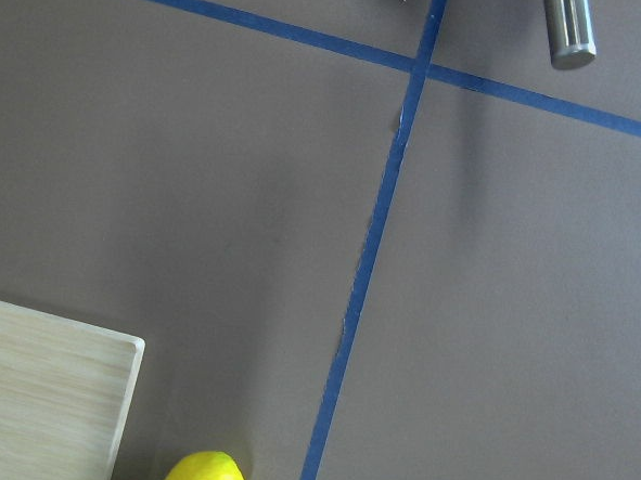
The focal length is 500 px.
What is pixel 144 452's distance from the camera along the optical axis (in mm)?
340

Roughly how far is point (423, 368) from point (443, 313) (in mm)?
40

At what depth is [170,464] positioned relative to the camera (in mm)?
340

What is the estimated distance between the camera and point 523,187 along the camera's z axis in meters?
0.340

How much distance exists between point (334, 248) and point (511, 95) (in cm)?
16.0

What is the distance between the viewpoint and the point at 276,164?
339mm

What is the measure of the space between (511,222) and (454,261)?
0.047 m

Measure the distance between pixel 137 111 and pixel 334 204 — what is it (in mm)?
147

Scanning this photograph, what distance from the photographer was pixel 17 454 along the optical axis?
0.327m

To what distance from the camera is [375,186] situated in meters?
0.340

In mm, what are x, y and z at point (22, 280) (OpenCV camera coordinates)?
(-199, 27, 339)

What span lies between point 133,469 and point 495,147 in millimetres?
326

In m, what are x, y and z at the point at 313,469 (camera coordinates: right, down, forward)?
(-0.004, 0.155, 0.340)

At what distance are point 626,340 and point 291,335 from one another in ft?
0.755

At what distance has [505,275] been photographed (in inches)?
13.41

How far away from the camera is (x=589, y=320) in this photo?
34.1 cm

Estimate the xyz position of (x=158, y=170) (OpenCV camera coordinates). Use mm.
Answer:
(-109, -47, 339)

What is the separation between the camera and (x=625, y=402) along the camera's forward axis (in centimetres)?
34.2
